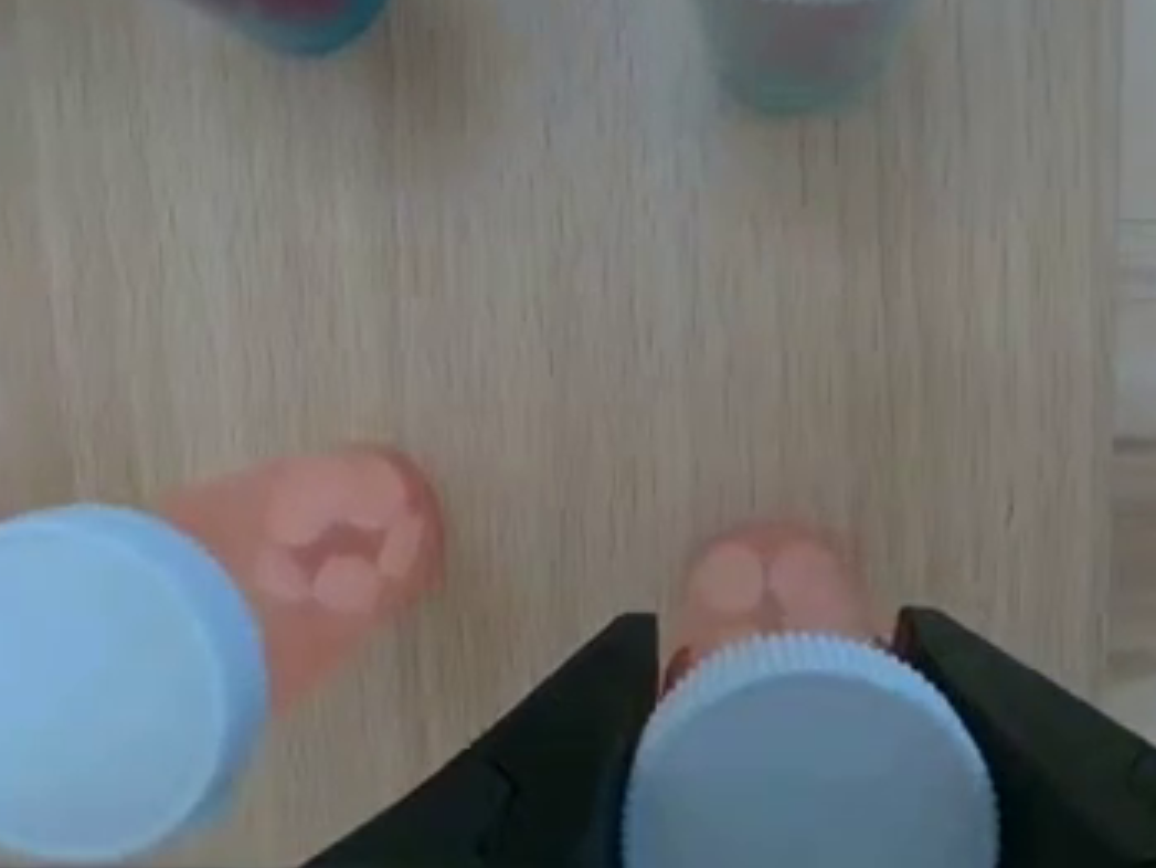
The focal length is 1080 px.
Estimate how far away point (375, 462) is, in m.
0.136
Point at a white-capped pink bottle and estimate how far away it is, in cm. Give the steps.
Location: (806, 813)
Edges: (646, 726), (994, 820)
Size in the image = √((994 - 646)² + (820 - 726)²) = 360 px
Real size ≈ 2.5 cm
Depth = focal length × real size / size in the image = 1080 × 2.5 / 360 = 7.5 cm
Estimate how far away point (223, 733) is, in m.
0.079
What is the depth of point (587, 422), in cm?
13.8
